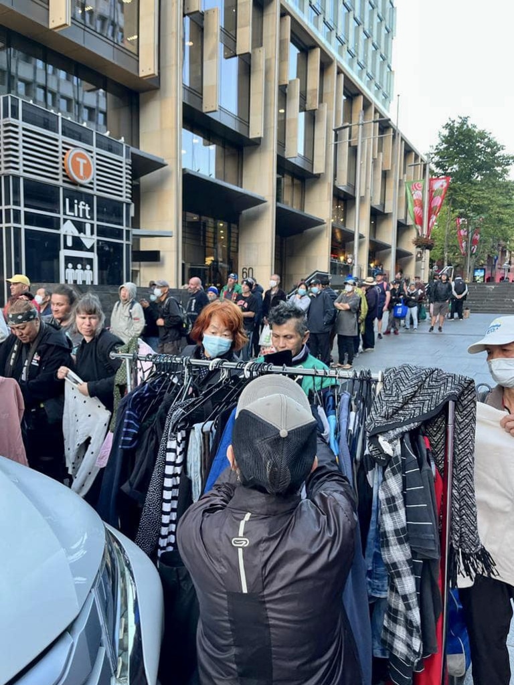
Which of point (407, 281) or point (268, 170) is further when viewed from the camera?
point (407, 281)

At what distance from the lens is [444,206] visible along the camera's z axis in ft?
147

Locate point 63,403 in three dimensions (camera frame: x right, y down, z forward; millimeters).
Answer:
(-1546, 485, 3727)

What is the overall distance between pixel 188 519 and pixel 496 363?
4.94 ft

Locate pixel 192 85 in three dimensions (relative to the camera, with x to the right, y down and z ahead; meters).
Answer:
(-2.83, -11.23, 20.38)

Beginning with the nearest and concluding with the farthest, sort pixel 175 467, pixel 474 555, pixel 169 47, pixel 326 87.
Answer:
1. pixel 474 555
2. pixel 175 467
3. pixel 169 47
4. pixel 326 87

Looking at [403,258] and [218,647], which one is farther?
[403,258]

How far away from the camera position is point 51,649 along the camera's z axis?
1.26m

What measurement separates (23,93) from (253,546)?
18147 millimetres

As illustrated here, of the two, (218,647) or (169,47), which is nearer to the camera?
(218,647)

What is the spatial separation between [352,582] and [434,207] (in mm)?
32413

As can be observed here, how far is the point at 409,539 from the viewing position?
1929mm

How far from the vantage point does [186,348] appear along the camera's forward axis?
3.57m

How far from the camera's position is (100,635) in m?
1.41

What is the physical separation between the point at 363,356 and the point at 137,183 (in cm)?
1312

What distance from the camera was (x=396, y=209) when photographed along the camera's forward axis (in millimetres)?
43188

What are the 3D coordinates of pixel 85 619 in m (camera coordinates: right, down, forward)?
(-0.51, 0.83, 1.39)

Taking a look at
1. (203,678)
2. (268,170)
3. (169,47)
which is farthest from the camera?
(268,170)

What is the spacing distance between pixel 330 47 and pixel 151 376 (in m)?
33.8

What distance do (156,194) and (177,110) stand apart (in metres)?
3.37

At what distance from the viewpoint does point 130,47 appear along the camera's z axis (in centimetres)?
1745

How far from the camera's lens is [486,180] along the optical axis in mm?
41438

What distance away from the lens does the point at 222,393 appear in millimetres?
2658
